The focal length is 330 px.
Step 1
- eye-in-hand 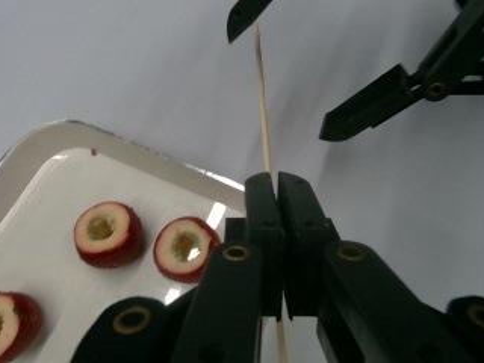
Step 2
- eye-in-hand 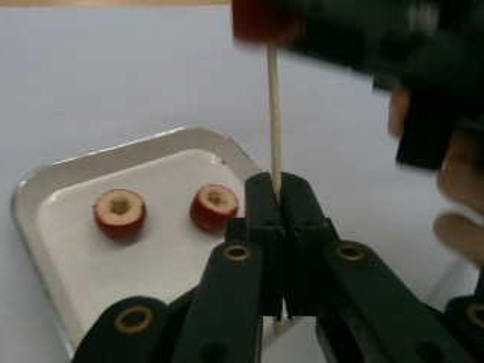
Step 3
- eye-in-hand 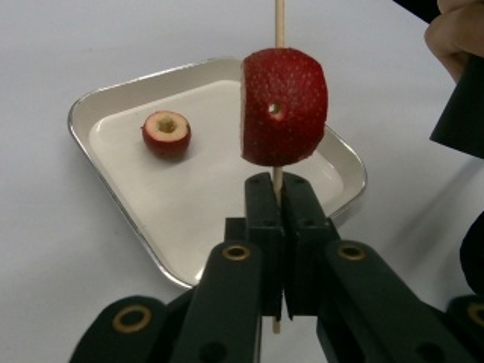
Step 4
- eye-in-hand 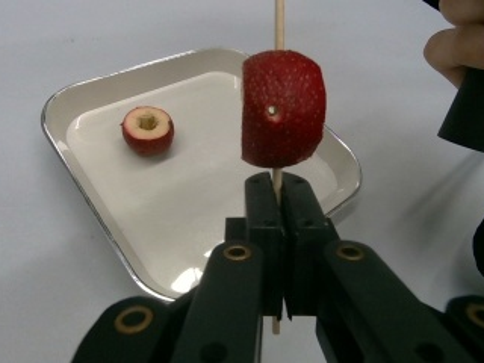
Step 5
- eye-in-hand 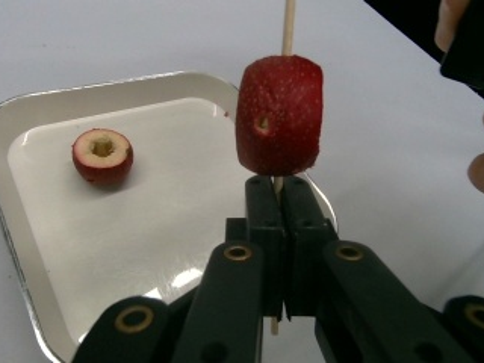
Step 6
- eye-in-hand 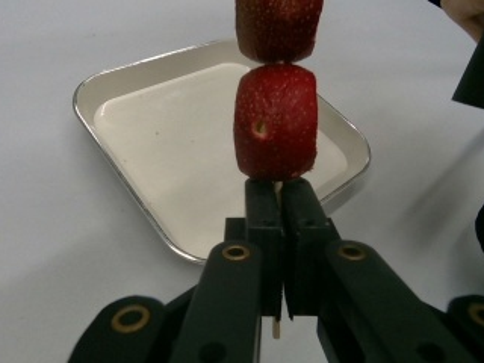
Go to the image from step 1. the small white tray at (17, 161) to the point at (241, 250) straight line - 15.8 cm
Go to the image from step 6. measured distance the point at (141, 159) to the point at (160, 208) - 3.6 cm
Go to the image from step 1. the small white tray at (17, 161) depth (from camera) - 17.2 cm
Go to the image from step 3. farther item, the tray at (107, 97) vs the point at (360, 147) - The point at (360, 147)
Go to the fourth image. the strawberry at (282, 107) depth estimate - 8.0 cm
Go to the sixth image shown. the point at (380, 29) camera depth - 36.3 cm
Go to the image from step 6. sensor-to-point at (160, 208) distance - 18.0 cm
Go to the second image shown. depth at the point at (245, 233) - 8.2 cm
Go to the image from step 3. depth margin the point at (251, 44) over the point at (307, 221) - 23.4 cm
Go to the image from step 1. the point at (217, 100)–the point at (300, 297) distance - 15.0 cm
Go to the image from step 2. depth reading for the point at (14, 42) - 29.4 cm
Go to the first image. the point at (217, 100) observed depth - 20.2 cm
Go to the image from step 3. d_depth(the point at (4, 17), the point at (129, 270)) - 9.5 cm
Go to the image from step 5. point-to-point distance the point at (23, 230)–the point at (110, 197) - 4.1 cm
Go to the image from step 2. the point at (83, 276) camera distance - 17.6 cm
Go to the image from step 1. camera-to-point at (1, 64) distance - 21.6 cm
